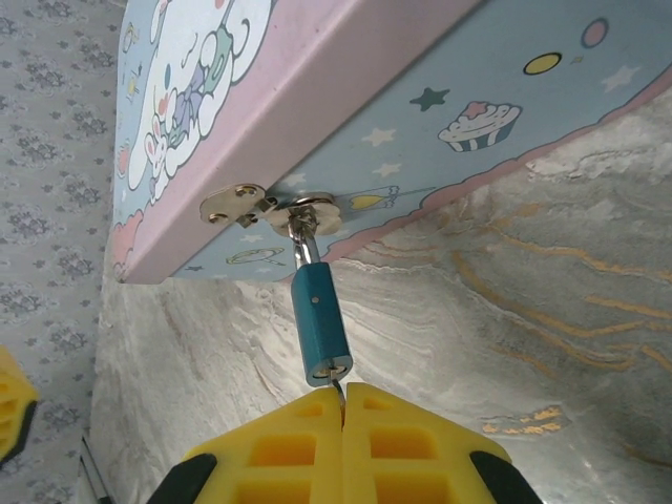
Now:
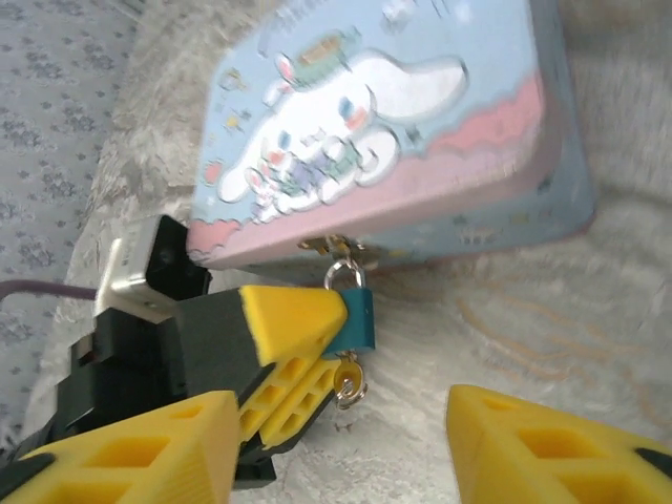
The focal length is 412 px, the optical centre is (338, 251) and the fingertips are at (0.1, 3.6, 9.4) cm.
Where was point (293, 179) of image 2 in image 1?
[176, 122]
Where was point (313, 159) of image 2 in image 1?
[192, 81]
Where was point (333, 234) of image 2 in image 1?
[238, 186]
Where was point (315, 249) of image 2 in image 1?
[233, 221]
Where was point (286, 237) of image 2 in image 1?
[178, 211]
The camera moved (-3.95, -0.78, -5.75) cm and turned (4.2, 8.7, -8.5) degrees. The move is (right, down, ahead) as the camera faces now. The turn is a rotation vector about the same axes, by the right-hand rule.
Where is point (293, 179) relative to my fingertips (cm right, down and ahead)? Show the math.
Same point in image 1: (176, 122)
Lens distortion: small
Without the rotation = (176, 122) rotated by (-4.2, -8.7, 8.5) degrees = (124, 118)
Parallax in x = 124 - 293 = -169 px
Pixels from centre = 124 - 338 = -214 px
Depth = (focal length * move right - pixels from centre * move ahead) / parallax = (412 * (-3.95) - (-214) * (-5.75)) / (-169) = (-1627.4 - 1230.5) / (-169) = -2857.9 / (-169) = 16.9 cm
Right of the camera = (x - centre x) * depth / focal length = (293 - 338) * 16.9 / 412 = -1.8 cm
Down from the camera = (y - centre y) * depth / focal length = (179 - 251) * 16.9 / 412 = -3.0 cm
From the fingertips = (right, down, depth) - fingertips = (-1.8, -3.0, 16.9) - (0.1, 3.6, 9.4) = (-1.9, -6.6, 7.5) cm
Between the fingers? no
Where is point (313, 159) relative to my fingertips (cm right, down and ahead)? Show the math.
Same point in image 1: (192, 81)
Lens distortion: small
Without the rotation = (192, 81) rotated by (-4.2, -8.7, 8.5) degrees = (149, 81)
Parallax in x = 149 - 313 = -164 px
Pixels from centre = 149 - 338 = -189 px
Depth = (focal length * move right - pixels from centre * move ahead) / parallax = (412 * (-3.95) - (-189) * (-5.75)) / (-164) = (-1627.4 - 1086.75) / (-164) = -2714.15 / (-164) = 16.5 cm
Right of the camera = (x - centre x) * depth / focal length = (313 - 338) * 16.5 / 412 = -1.0 cm
Down from the camera = (y - centre y) * depth / focal length = (159 - 251) * 16.5 / 412 = -3.7 cm
From the fingertips = (right, down, depth) - fingertips = (-1.0, -3.7, 16.5) - (0.1, 3.6, 9.4) = (-1.1, -7.3, 7.1) cm
Between the fingers? no
